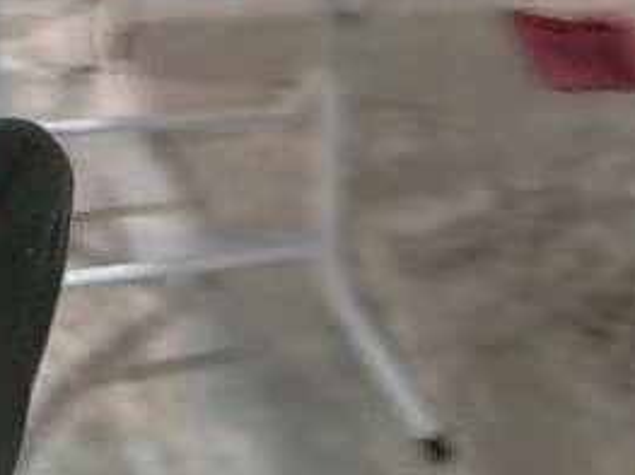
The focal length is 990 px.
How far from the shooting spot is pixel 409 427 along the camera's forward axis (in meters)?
1.027

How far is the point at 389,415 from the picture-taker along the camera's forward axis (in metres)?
1.034

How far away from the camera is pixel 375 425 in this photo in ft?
3.351

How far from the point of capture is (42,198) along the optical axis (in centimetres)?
9.1

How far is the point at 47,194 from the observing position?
3.65 inches

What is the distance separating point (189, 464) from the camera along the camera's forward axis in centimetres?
95.4
